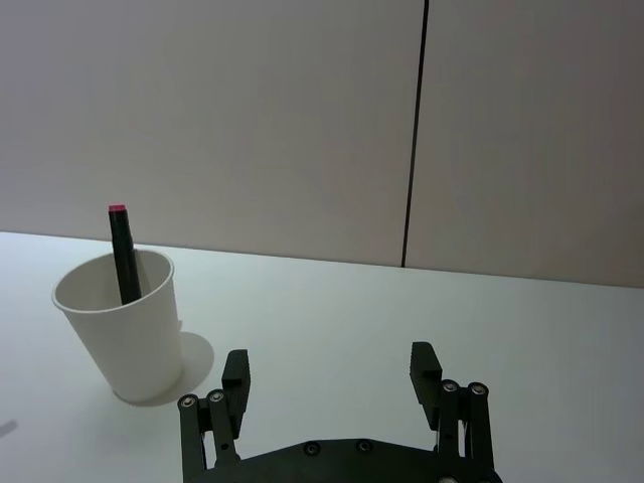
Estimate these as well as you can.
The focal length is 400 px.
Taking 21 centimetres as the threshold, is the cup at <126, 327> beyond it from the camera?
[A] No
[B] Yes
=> B
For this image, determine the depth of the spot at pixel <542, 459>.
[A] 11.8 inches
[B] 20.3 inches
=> A
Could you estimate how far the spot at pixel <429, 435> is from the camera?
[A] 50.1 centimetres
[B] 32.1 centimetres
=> B
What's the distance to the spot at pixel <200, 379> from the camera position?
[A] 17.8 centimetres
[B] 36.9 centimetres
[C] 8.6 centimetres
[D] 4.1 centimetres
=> B
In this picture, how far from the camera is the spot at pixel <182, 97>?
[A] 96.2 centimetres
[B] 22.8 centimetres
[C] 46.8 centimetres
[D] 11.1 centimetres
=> C
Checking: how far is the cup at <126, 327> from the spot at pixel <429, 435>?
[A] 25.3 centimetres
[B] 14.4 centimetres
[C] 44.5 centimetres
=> A
